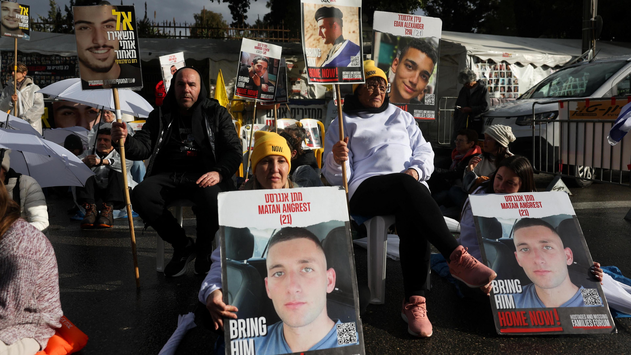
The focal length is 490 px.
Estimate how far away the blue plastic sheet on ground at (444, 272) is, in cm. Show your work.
Edge pixels: (433, 253), (460, 297)
Real size ~ 38.4 cm
Size in the image = sqrt((460 - 433)**2 + (297 - 253)**2) = 52 px
Distance from the camera = focal length * real size / size in the image = 490 * 38.4 / 52 = 361.8 cm
